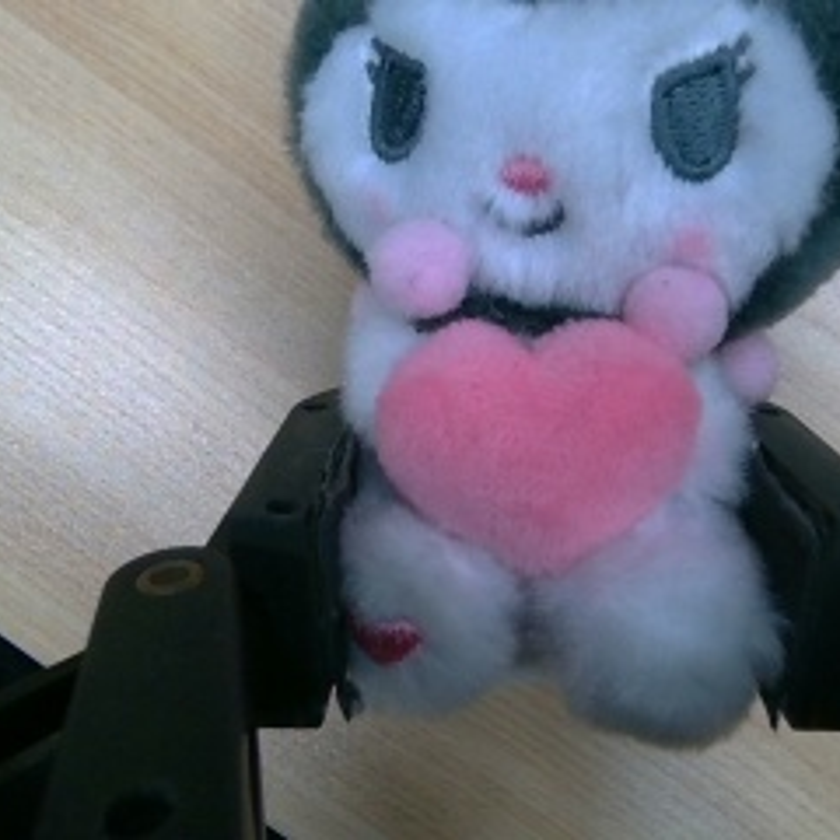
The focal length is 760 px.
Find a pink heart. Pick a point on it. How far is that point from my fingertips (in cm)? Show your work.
Where the fingertips would meet: at (531, 463), depth ≈ 11.2 cm
Pink heart: at (554, 376), depth ≈ 6.2 cm
Forward = object depth − fingertip depth = 6.2 − 11.2 = -5.0 cm
Right of the fingertips ≈ -0.2 cm
Down from the fingertips ≈ -1.0 cm
Distance = √(forward² + right² + down²) = √((-5.0)² + (-0.2)² + (-1.0)²) = 5.1 cm
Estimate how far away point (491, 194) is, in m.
0.064
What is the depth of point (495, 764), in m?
0.137
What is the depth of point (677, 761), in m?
0.137
